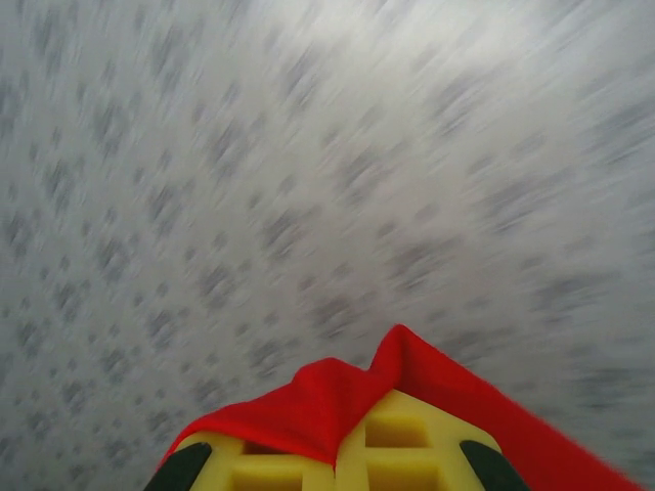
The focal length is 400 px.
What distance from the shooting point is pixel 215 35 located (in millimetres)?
313

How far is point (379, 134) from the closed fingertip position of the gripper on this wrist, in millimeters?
249

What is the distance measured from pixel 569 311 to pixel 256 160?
0.28 meters

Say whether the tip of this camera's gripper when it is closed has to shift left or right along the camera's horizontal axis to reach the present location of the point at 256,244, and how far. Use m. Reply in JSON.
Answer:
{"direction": "left", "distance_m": 0.066}

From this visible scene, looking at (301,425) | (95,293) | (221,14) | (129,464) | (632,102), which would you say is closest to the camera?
(301,425)

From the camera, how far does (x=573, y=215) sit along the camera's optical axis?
0.29 metres

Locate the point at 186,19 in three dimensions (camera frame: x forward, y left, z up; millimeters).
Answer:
(315, 113, 180)

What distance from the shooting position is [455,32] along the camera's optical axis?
0.28 meters

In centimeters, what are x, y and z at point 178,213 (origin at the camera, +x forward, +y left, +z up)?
(36.8, 13.9, 3.0)

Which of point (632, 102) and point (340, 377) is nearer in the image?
point (340, 377)

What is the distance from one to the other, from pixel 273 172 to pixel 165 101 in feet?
0.37

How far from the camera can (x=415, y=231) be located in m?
0.32

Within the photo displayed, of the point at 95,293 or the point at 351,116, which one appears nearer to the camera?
the point at 351,116

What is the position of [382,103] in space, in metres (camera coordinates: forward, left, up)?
(0.300, -0.040, 0.107)

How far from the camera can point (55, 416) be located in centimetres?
49.1

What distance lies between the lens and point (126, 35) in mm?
330

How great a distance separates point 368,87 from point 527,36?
0.11 meters

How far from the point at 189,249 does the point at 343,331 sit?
16.3 centimetres

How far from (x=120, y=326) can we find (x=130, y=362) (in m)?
0.04

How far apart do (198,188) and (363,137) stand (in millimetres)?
154

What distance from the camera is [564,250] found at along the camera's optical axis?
0.987 ft

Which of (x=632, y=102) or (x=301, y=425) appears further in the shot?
(x=632, y=102)

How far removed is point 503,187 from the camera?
298mm

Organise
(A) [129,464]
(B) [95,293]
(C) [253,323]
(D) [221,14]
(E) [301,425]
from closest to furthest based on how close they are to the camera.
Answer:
1. (E) [301,425]
2. (D) [221,14]
3. (C) [253,323]
4. (B) [95,293]
5. (A) [129,464]

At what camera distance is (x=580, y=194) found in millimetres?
287

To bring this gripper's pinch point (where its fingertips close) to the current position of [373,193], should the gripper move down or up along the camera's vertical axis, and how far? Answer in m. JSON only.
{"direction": "up", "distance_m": 0.077}

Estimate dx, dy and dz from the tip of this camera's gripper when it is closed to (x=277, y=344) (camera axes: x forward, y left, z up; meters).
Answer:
(0.292, 0.050, -0.059)
